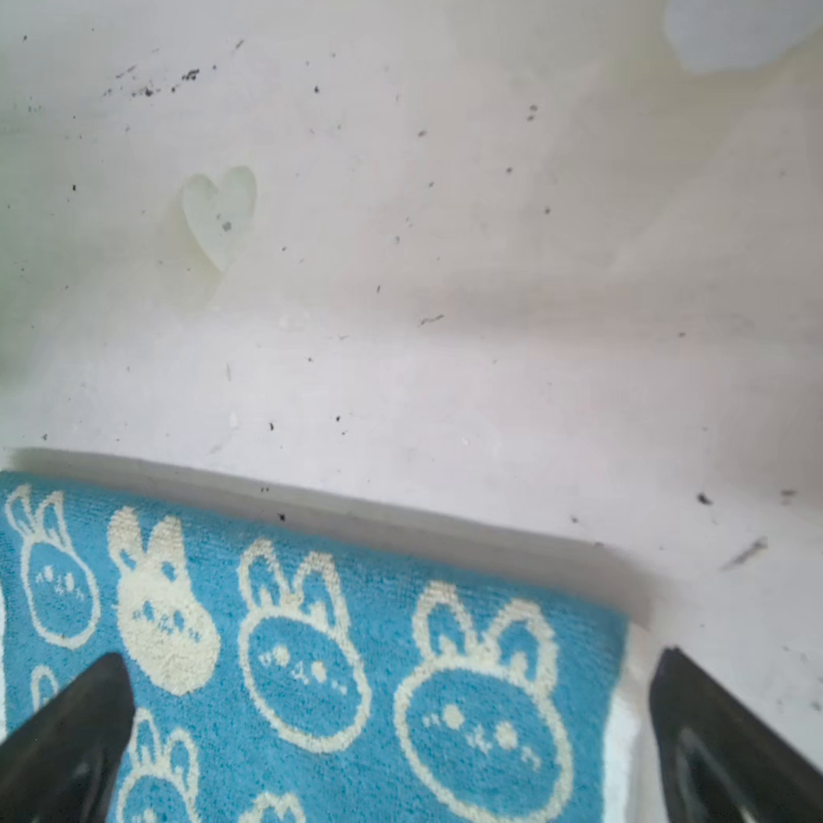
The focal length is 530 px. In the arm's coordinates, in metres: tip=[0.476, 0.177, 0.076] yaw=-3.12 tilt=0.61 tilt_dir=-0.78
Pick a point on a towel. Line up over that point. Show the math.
Towel: pixel (305, 658)
Going straight down, the gripper lands at: (482, 559)
Gap right in the image ≈ -0.057 m
Gap up in the image ≈ -0.037 m
Image right, in the arm's axes = (cos(yaw), sin(yaw)) = (cos(-3.12), sin(-3.12)) = (-1.000, -0.022)
Image up, in the arm's axes = (-sin(yaw), cos(yaw)) = (0.022, -1.000)
Move = gap right · image right + gap up · image up = -0.057 · (-1.000, -0.022) + (-0.037) · (0.022, -1.000) = (0.056, 0.038) m
Target = tip + move = (0.476, 0.177) + (0.056, 0.038) = (0.532, 0.215) m
Length of the move = √(0.056² + 0.038²) = 0.068 m
Already lined up (within 0.02 m)? 0.068 ≥ 0.02, so no
